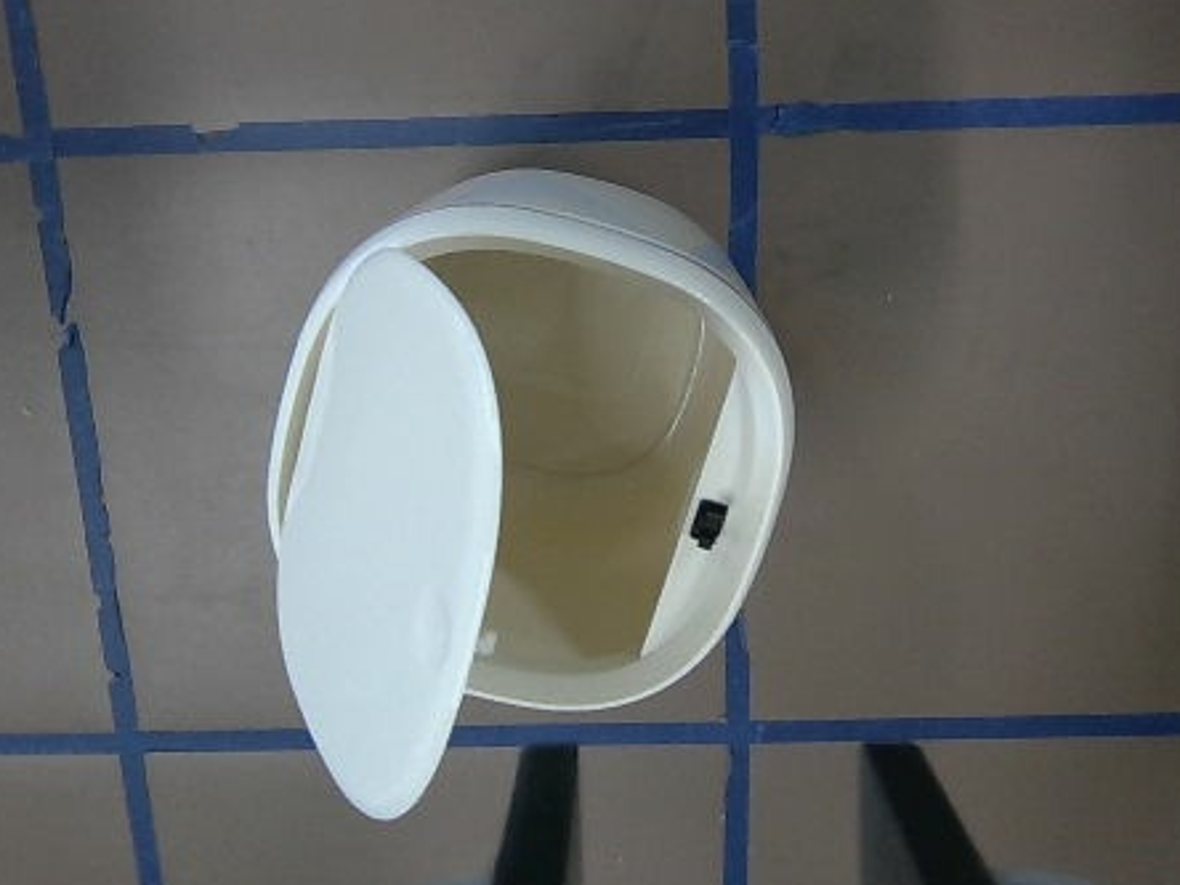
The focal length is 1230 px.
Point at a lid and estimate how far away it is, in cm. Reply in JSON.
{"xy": [389, 538], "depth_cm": 26.0}
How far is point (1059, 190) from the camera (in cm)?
42.6
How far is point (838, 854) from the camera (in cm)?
50.7
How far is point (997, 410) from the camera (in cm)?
45.0
